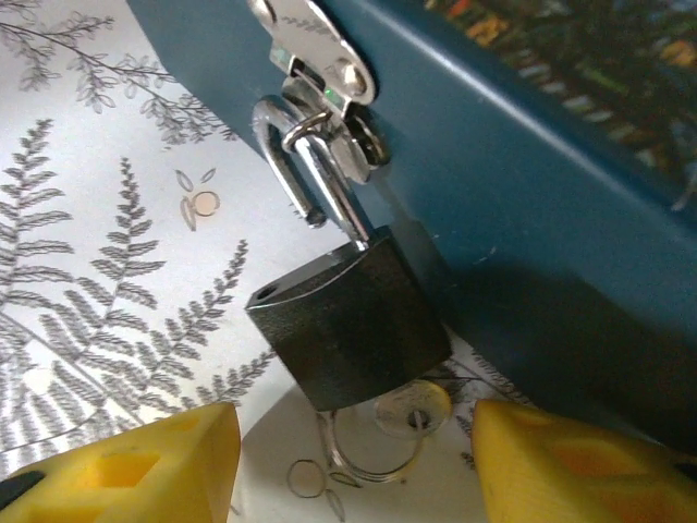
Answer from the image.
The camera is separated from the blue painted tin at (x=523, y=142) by 5.0 cm.
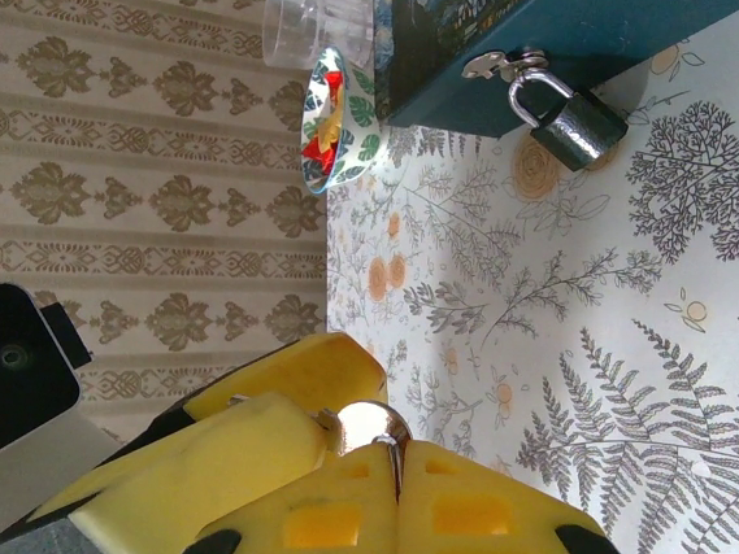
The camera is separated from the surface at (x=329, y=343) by 13.1 cm.
